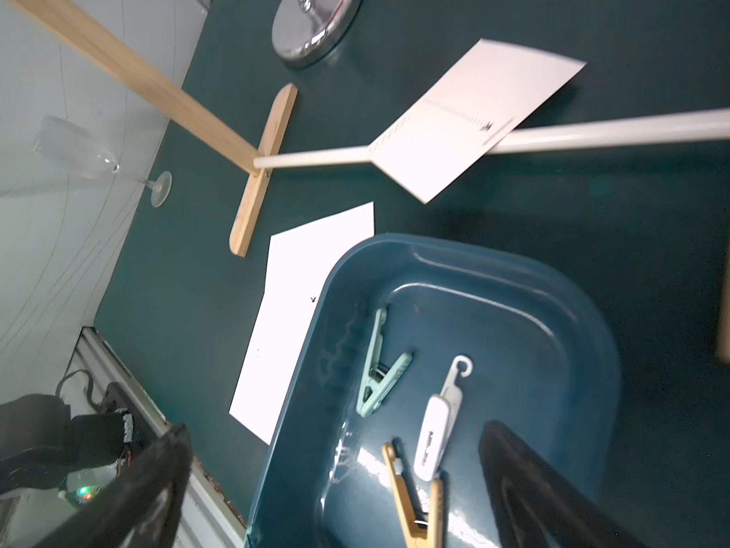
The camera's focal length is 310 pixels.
L/R offset to the teal clothespin from the tips? Answer in a sentence. The left/right displacement of the teal clothespin relative to the tool tip is 3.5 cm to the right.
How far in the gripper's pointing direction does the teal clothespin lie beyond the fingertips? Answer in a sentence. Along where the gripper points, the separation between its tips and the teal clothespin is 11.7 cm.
